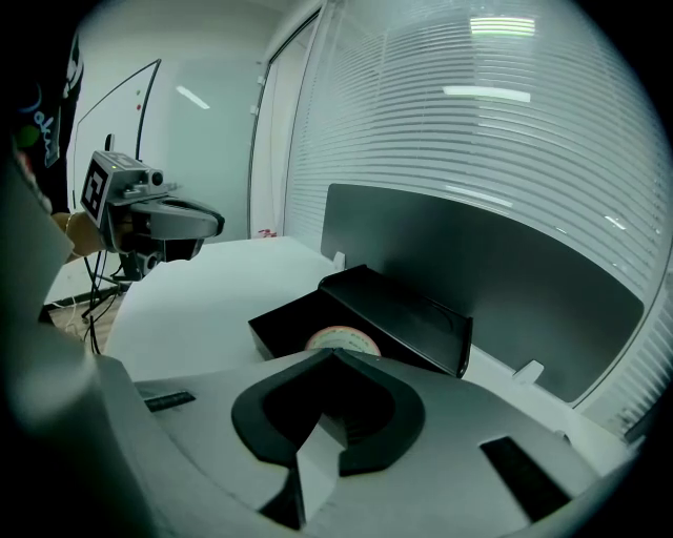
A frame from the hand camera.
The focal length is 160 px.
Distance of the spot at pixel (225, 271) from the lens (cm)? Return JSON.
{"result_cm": 36.4}

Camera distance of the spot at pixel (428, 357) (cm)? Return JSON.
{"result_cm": 16.7}

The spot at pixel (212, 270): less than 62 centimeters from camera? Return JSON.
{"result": true}

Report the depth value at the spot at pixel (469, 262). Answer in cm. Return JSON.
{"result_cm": 23.1}

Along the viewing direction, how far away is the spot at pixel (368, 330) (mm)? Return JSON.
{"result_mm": 215}

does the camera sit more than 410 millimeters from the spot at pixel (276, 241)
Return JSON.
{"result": true}

